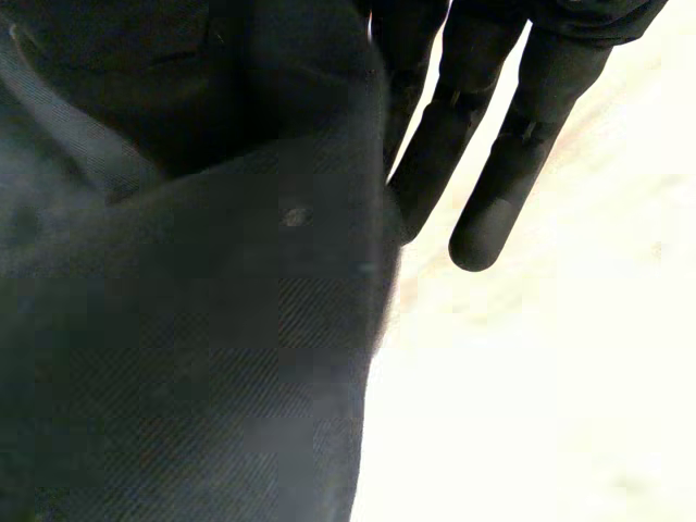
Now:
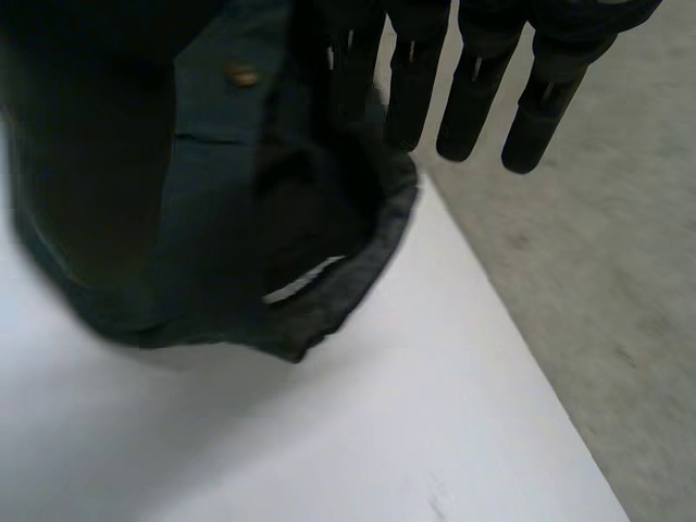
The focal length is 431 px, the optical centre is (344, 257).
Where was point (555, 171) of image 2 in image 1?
[490, 330]
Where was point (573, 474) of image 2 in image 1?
out of view
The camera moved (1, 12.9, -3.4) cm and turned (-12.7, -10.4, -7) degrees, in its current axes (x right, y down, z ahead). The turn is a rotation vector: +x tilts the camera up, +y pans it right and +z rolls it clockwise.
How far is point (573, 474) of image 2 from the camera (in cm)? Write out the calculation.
In image 1: out of view, so can't triangulate
Estimated depth ~ 51.5 cm
